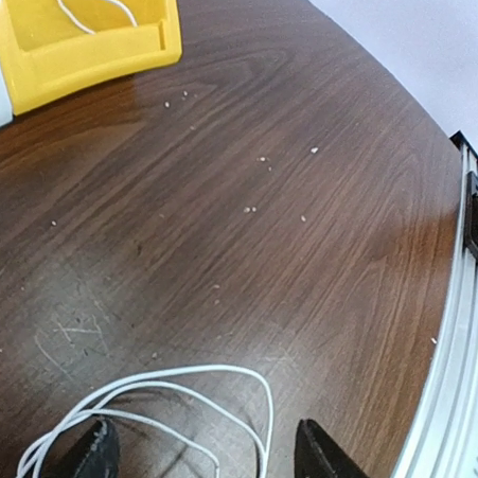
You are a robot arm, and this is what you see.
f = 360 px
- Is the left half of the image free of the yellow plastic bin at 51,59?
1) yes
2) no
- 2
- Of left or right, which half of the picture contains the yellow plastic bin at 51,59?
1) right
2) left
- 2
